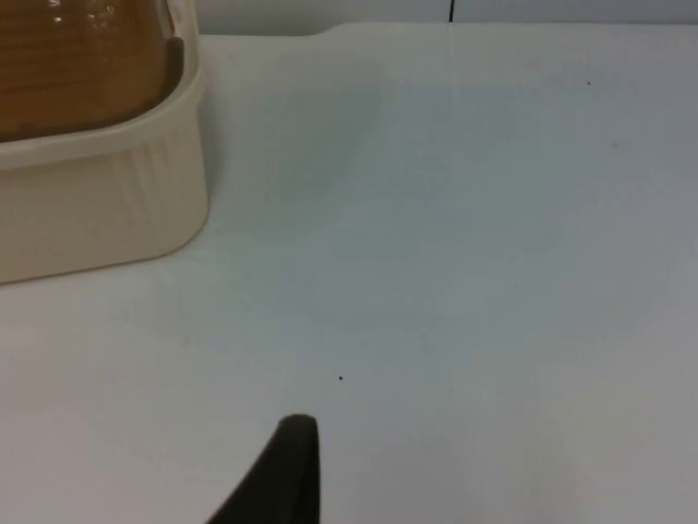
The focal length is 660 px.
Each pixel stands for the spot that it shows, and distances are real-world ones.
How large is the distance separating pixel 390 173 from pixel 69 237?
26.5 cm

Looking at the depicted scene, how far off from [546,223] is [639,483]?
0.715ft

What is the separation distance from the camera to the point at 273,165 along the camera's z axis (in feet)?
1.92

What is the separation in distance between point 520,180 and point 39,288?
0.39m

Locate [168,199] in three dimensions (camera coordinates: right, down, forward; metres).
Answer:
(-0.127, -0.058, 0.473)

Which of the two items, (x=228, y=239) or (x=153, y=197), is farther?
(x=228, y=239)

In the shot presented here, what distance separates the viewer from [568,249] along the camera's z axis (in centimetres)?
52.0

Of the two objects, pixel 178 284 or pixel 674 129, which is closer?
pixel 178 284

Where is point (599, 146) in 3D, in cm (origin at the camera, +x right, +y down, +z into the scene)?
(22.5, -12.0, 59.9)

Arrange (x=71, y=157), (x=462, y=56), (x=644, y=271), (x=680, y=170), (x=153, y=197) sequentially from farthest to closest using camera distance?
(x=462, y=56), (x=680, y=170), (x=644, y=271), (x=153, y=197), (x=71, y=157)

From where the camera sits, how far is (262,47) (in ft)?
2.32

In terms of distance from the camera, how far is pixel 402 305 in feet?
1.59

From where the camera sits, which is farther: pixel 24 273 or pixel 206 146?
pixel 206 146

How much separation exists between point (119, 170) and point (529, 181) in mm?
333

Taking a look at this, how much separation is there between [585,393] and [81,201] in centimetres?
35.5

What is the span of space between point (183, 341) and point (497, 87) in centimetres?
40.0

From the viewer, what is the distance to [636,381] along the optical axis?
0.44 meters

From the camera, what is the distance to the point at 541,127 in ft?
2.03

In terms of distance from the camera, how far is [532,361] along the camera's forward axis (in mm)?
453

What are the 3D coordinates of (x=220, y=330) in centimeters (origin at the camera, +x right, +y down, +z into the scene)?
(-9.0, 3.5, 47.1)

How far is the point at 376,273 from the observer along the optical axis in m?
0.51

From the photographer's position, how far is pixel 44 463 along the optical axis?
40.8cm

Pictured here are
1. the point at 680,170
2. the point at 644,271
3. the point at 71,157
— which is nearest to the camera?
the point at 71,157
